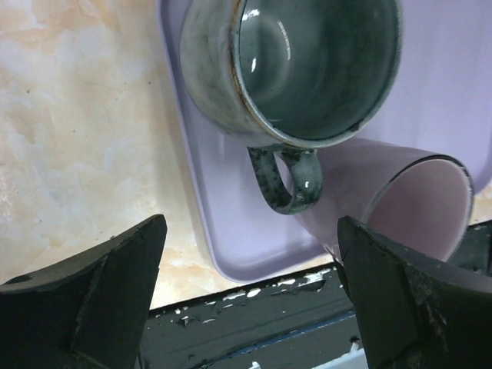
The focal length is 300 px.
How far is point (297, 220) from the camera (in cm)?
23.9
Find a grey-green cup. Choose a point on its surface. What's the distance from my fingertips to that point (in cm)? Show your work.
Where the fingertips would meet: at (251, 223), depth ≈ 14.9 cm
Grey-green cup: at (289, 74), depth ≈ 18.9 cm
Forward = object depth - fingertip depth = 18.9 - 14.9 = 4.0 cm
Right of the fingertips ≈ 2.4 cm
Down from the fingertips ≈ -8.8 cm
Total distance = √(forward² + right² + down²) = √(4.0² + 2.4² + (-8.8)²) = 10.0 cm
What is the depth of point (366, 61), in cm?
14.4
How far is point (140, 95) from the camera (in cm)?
17.9
